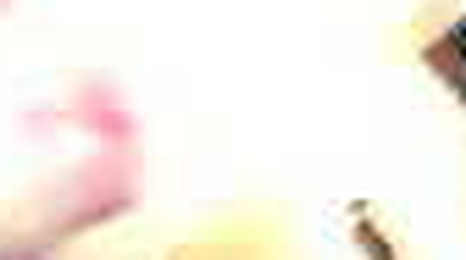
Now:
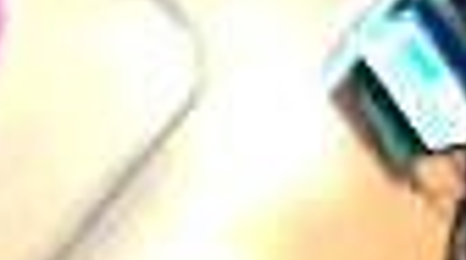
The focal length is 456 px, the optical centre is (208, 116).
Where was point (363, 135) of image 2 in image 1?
out of view
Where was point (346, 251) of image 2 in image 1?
out of view
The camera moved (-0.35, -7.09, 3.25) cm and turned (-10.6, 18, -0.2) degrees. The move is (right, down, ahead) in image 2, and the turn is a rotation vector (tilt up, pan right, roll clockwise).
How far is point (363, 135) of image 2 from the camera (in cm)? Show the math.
Match in image 1: out of view, so can't triangulate
Depth ≈ 35.6 cm
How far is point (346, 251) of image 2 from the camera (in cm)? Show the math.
Match in image 1: out of view, so can't triangulate
Depth ≈ 33.3 cm
